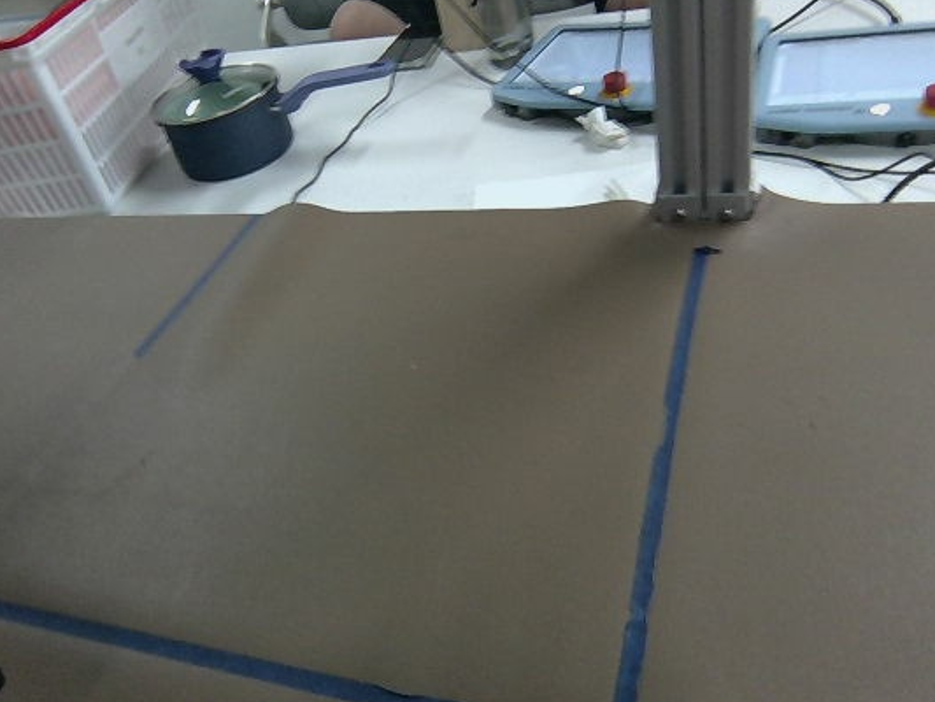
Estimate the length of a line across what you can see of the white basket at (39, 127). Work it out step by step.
Actual size ≈ 22.1 cm
Edges: (25, 34), (117, 199)
Apparent size = √((117 − 25)² + (199 − 34)²) = 189 px
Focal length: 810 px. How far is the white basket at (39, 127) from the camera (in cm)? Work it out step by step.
Depth = focal length × actual size ÷ apparent size = 810 × 22.1 ÷ 189 = 94.7 cm
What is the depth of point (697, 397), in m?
0.47
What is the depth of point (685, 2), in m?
0.48
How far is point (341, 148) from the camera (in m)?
1.06
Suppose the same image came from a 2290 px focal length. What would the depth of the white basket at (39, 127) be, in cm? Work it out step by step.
Depth = focal length × actual size ÷ apparent size = 2290 × 22.1 ÷ 189 = 267.8 cm
